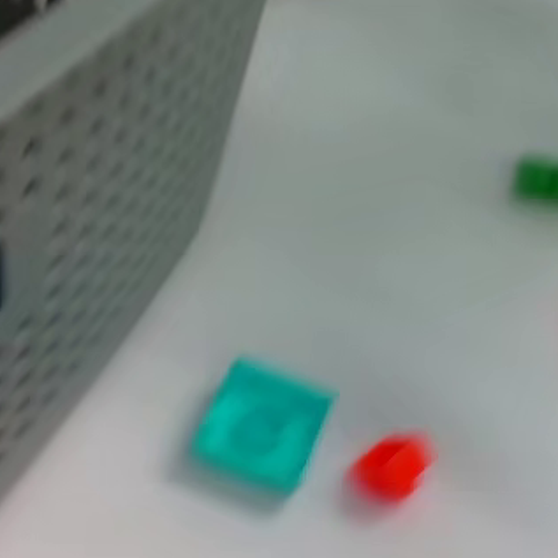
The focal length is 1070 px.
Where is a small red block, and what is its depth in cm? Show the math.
Pixel: (391, 469)
Edges: (369, 491), (423, 438)
Size in pixels = √((423 − 369)² + (491 − 438)²) = 76 px
True size ≈ 2.1 cm
Distance from the camera = focal length × true size ÷ size in pixels = 1070 × 2.1 ÷ 76 = 29.6 cm
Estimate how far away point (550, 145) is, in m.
0.45
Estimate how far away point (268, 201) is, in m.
0.38
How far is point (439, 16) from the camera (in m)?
0.49
